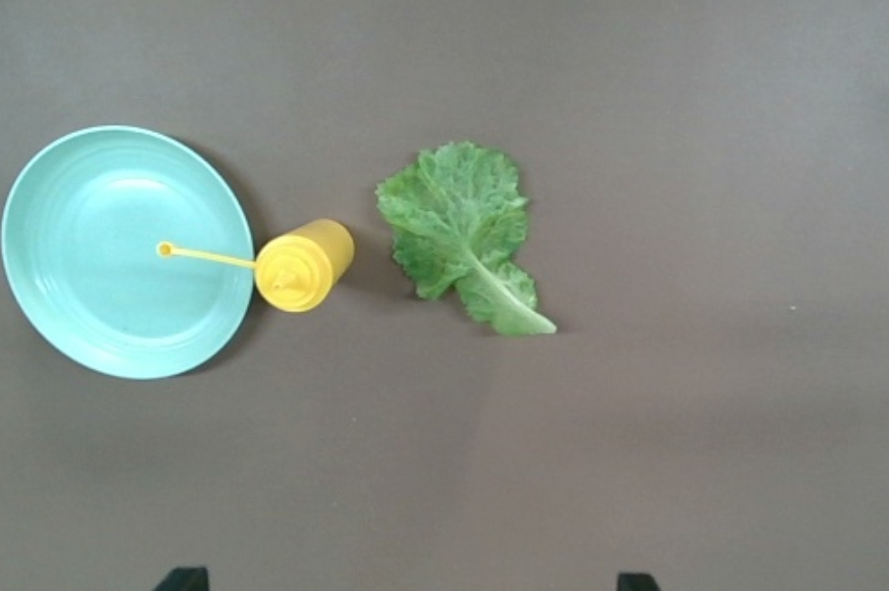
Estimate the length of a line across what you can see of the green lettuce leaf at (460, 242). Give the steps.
Physical size ≈ 14.0 cm
Edges: (440, 147), (478, 322)
Size in pixels = √((478 - 440)² + (322 - 147)²) = 179 px
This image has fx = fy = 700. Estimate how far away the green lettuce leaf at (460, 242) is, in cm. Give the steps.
Distance from the camera = focal length × physical size / size in pixels = 700 × 14.0 / 179 = 54.7 cm
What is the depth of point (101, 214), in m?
0.55
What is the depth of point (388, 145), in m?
0.55
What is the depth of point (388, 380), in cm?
59.1
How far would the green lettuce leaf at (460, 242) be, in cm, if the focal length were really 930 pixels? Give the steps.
Distance from the camera = focal length × physical size / size in pixels = 930 × 14.0 / 179 = 72.7 cm
